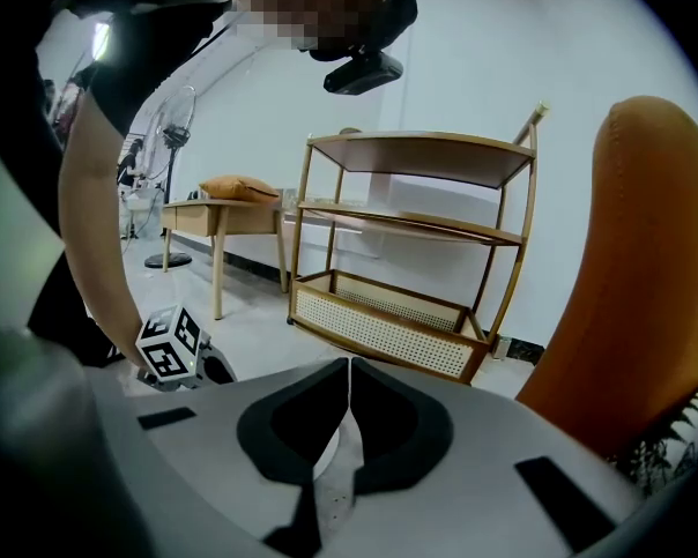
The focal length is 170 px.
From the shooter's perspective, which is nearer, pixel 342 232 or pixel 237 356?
pixel 237 356

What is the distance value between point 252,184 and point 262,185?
0.10m

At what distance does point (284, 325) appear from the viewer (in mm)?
673

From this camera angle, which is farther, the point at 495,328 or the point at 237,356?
the point at 237,356

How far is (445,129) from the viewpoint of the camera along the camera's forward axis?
0.53m

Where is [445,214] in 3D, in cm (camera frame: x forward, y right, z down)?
(61.5, 38.1, -25.6)

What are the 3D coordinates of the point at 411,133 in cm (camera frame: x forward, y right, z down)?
(34.2, 15.4, -35.9)

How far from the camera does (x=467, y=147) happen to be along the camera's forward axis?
308mm

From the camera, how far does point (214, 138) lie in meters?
1.35

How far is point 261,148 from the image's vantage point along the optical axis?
3.616 ft

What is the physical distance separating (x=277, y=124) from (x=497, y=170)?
56.50 inches

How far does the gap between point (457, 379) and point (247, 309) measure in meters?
0.84

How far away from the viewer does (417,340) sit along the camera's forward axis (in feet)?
1.48

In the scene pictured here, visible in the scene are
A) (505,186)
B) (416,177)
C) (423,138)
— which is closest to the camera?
(423,138)

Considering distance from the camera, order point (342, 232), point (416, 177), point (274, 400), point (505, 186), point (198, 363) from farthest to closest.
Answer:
point (342, 232) > point (416, 177) > point (505, 186) > point (198, 363) > point (274, 400)

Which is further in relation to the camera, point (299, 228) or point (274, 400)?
point (299, 228)

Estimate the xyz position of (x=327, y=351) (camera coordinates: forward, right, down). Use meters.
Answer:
(0.567, -0.073, 0.247)

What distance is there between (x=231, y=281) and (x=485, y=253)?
1344mm

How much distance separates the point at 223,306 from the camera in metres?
0.70

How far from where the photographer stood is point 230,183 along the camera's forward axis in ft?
1.63

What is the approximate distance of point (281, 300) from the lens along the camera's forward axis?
0.86m

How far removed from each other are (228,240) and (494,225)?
5.400 feet

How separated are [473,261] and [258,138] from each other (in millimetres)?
1715
